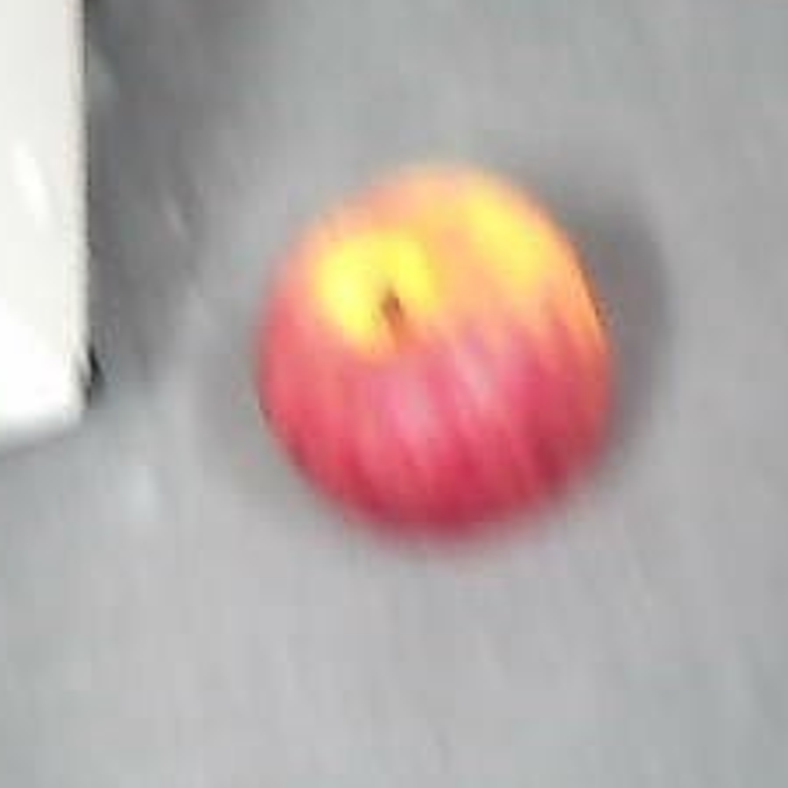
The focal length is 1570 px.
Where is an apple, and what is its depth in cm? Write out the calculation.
Pixel: (436, 344)
Opposite edges: (354, 200), (510, 513)
Size in the image = √((510 − 354)² + (513 − 200)²) = 350 px
True size ≈ 7.8 cm
Depth = focal length × true size ÷ size in the image = 1570 × 7.8 ÷ 350 = 35.0 cm
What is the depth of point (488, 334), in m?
0.319
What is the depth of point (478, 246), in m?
0.326
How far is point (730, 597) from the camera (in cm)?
34.5
